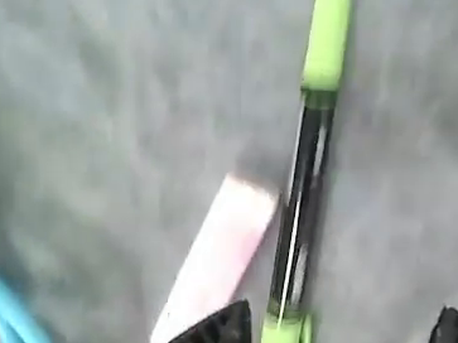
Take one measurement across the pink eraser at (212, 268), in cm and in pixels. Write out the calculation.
Real size ≈ 1.8 cm
Opposite edges: (187, 256), (239, 282)
Apparent size = √((239 - 187)² + (282 - 256)²) = 58 px
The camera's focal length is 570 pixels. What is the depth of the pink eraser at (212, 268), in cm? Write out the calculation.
Depth = focal length · real size / apparent size = 570 · 1.8 / 58 = 17.7 cm
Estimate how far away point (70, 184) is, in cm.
17.3
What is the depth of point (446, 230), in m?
0.175
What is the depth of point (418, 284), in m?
0.181
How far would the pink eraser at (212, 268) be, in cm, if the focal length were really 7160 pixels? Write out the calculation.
Depth = focal length · real size / apparent size = 7160 · 1.8 / 58 = 222.2 cm
